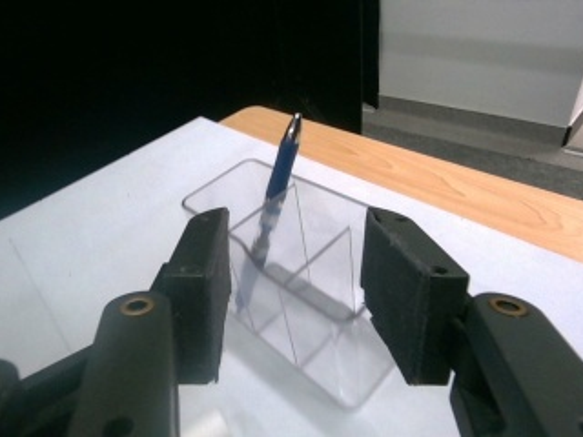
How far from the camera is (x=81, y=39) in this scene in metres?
0.970

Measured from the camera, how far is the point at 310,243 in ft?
0.878

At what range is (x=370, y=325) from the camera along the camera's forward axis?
192 mm

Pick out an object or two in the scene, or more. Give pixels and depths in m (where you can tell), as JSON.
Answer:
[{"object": "clear plastic desk organizer", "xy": [305, 274]}, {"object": "blue pen", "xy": [279, 179], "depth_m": 0.239}]

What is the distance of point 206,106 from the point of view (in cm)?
132.9

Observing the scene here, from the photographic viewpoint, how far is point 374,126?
6.036ft

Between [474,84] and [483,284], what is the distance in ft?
5.011

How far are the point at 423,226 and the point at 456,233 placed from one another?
0.025 metres

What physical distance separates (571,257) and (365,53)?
165.0 centimetres

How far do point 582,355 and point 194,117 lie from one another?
1.254 m

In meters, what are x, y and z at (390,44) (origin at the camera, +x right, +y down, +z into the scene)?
(0.421, -0.744, 1.722)

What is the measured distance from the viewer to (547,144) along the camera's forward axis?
1.520m

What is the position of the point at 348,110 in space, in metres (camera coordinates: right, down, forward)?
(0.190, -0.364, 1.345)

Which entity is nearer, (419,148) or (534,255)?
(534,255)

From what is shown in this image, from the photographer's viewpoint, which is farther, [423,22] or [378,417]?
[423,22]

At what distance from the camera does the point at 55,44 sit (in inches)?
36.68

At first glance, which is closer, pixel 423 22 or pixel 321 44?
pixel 321 44

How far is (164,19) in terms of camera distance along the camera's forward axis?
1.110m
